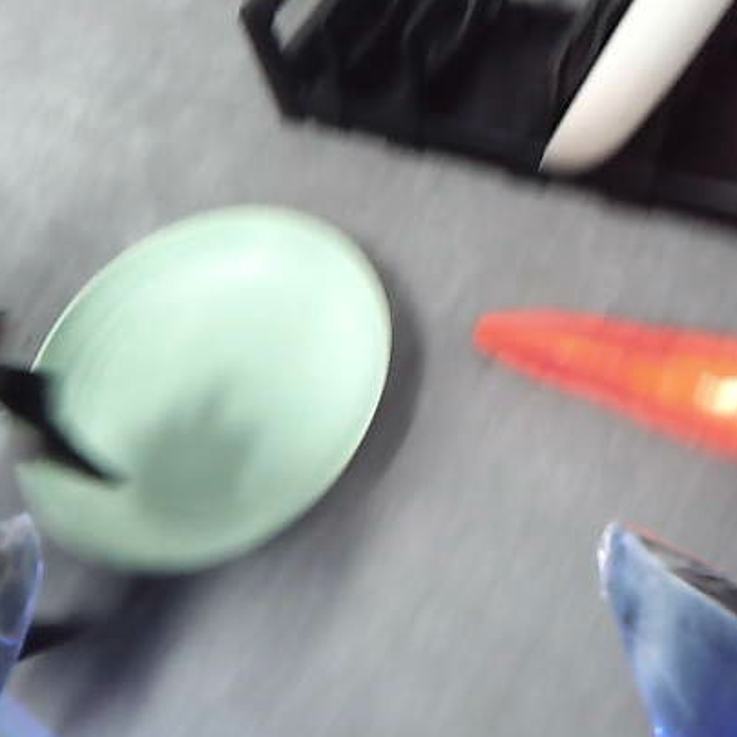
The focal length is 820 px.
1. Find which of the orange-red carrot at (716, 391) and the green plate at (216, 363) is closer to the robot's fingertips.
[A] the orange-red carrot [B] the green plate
[A]
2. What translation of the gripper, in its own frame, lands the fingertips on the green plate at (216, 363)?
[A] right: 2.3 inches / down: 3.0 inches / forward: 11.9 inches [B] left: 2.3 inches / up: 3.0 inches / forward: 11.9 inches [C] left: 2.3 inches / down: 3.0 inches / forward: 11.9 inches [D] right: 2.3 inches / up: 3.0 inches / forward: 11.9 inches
[C]
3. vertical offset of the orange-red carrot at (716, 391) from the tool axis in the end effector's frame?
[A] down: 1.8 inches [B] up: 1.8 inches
[A]
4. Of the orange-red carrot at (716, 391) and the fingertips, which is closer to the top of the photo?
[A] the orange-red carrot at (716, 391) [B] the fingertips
[A]
